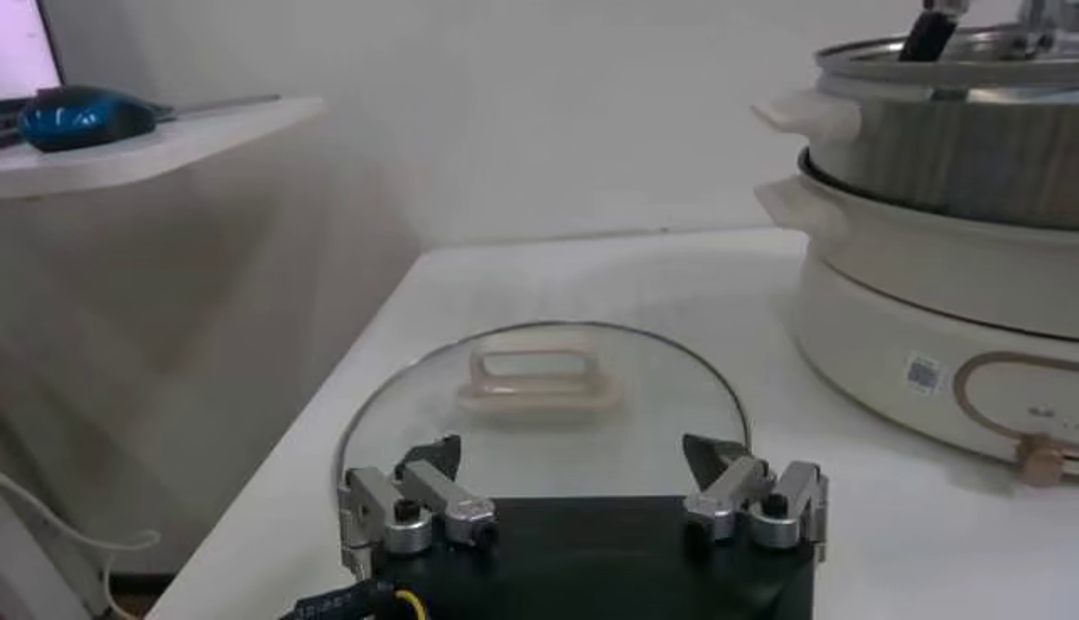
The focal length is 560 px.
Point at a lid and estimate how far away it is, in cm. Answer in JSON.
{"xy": [570, 401], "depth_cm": 37.4}
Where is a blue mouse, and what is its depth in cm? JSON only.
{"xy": [76, 117], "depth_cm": 37.1}
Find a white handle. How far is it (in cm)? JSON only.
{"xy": [806, 113], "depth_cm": 33.2}
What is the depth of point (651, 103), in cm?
65.1
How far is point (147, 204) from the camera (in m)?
0.759
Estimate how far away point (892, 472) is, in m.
0.330
